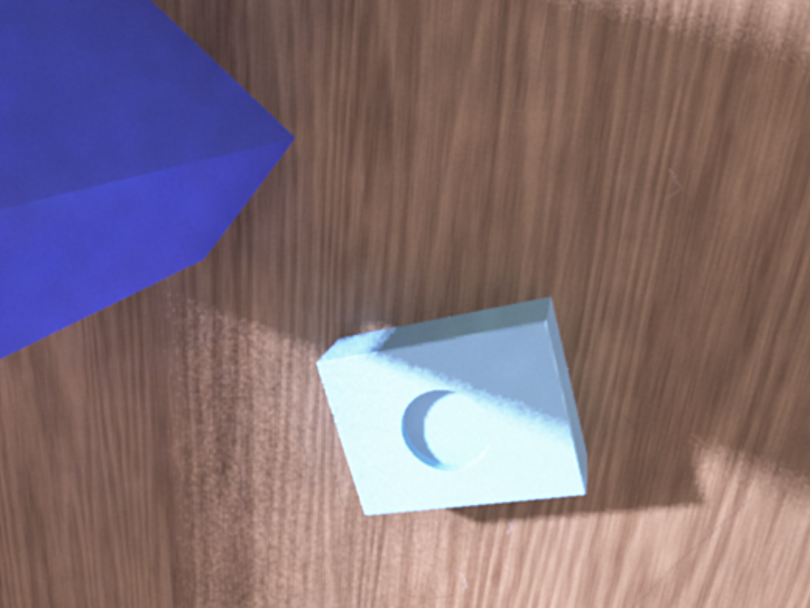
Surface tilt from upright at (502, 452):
90 deg
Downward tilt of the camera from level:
68 deg
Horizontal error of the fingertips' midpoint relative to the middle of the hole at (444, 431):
0.1 centimetres
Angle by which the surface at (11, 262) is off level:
90 deg
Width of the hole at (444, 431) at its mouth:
2.5 centimetres
